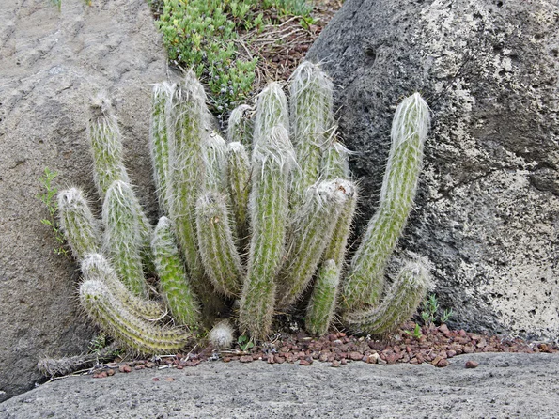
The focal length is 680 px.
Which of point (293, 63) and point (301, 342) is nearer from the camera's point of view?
point (301, 342)

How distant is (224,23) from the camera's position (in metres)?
5.88

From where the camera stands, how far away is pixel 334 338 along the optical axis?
3.95 meters

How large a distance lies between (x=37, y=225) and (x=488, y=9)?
308 cm

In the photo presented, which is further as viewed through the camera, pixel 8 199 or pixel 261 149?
pixel 8 199

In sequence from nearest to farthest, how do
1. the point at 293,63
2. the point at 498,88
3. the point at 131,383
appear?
1. the point at 131,383
2. the point at 498,88
3. the point at 293,63

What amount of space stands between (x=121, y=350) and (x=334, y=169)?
65.8 inches

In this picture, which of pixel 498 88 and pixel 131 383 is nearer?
pixel 131 383

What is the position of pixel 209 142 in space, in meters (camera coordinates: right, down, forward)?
(-0.42, -0.41, 4.14)

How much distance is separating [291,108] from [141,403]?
7.03 feet

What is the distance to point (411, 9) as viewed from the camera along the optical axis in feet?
14.2

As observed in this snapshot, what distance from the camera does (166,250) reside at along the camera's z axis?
3880 mm

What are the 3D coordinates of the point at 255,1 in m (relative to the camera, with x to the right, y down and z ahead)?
(-0.22, -1.88, 6.17)

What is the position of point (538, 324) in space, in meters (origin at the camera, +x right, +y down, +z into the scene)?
(1.58, 0.70, 4.17)

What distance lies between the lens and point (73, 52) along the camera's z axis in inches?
201

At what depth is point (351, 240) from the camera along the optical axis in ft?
14.6

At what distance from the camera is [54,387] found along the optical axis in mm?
3564

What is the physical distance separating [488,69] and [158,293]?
94.1 inches

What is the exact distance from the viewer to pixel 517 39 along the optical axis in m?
4.09

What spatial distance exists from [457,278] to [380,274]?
0.51 metres

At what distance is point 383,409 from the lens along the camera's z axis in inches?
112

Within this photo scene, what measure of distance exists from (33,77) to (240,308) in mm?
2286

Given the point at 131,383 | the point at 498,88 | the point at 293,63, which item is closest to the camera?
the point at 131,383
